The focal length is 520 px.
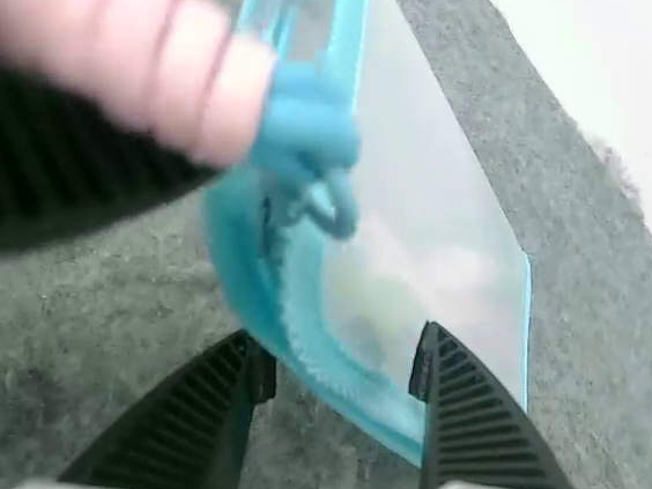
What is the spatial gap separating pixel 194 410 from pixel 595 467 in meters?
0.251

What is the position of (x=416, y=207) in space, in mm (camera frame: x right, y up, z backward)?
(53, 22, -303)

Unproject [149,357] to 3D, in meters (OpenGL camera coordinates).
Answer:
(-0.067, -0.043, -0.197)

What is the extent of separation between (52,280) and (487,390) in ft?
0.533

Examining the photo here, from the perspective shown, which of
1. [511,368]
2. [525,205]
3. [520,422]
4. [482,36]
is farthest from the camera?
[482,36]

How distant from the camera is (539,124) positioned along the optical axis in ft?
1.262

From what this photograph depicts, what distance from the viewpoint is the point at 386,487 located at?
21.5 centimetres

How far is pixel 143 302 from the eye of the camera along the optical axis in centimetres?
20.5

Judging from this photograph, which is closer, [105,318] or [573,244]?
[105,318]

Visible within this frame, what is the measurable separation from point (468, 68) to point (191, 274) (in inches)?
10.51

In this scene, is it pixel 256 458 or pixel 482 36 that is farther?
pixel 482 36

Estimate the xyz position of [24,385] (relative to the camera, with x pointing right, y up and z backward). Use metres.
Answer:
(-0.102, -0.048, -0.177)

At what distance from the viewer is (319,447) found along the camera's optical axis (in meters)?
0.211

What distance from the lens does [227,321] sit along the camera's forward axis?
21.7 cm

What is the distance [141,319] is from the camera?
0.202 metres

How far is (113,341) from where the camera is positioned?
19.4 cm

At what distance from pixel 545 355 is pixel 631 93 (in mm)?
227

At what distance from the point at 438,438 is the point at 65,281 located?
0.160 meters

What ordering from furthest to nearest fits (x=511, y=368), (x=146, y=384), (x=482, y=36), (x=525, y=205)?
(x=482, y=36) > (x=525, y=205) > (x=511, y=368) > (x=146, y=384)

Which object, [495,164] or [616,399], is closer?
[616,399]

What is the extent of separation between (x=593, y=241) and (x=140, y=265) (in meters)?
0.293

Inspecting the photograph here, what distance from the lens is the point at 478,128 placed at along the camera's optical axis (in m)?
0.357

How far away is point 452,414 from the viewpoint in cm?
9.7
